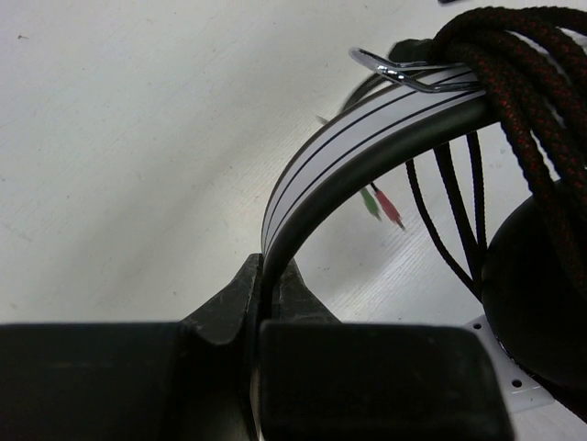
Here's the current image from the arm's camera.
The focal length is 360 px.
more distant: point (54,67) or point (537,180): Point (54,67)
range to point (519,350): 16 centimetres
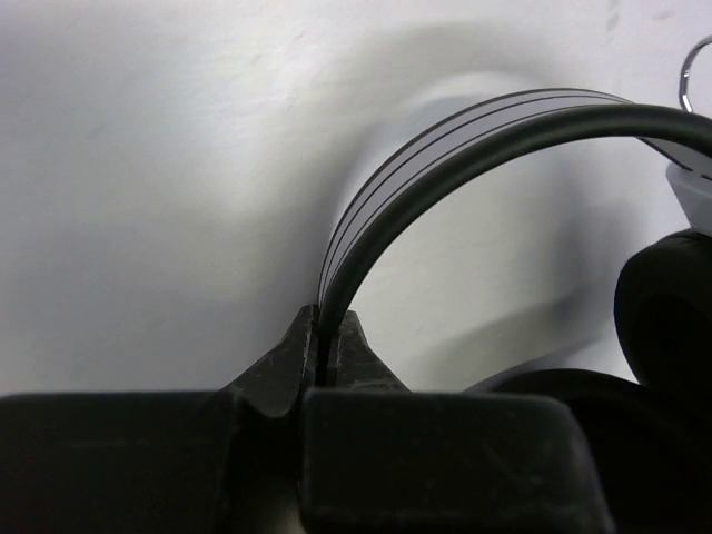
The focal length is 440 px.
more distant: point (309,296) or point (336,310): Point (309,296)
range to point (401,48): 13 centimetres
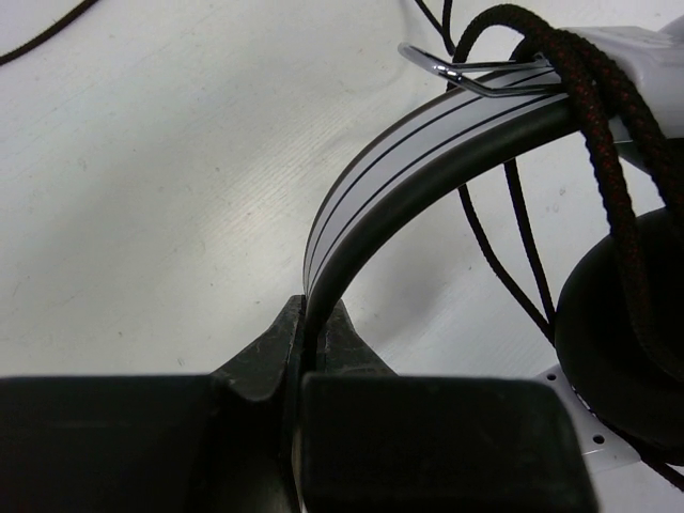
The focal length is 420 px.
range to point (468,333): 33 centimetres
